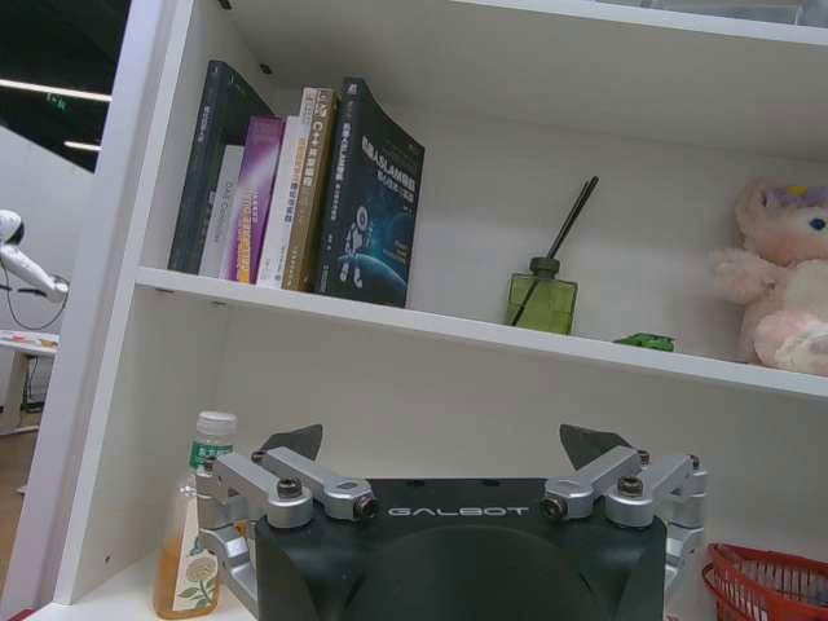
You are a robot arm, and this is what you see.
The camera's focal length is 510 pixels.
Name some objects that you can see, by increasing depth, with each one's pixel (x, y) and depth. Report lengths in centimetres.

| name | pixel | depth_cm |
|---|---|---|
| plastic beverage bottle | [186, 582] | 49.3 |
| book | [300, 264] | 53.8 |
| red plastic basket | [748, 585] | 54.0 |
| green toy car | [641, 339] | 55.0 |
| book | [298, 130] | 56.6 |
| book | [251, 205] | 57.2 |
| book | [219, 228] | 58.4 |
| book | [228, 104] | 58.5 |
| pink plush toy | [780, 276] | 61.1 |
| book | [374, 186] | 61.5 |
| green glass diffuser bottle | [540, 300] | 67.3 |

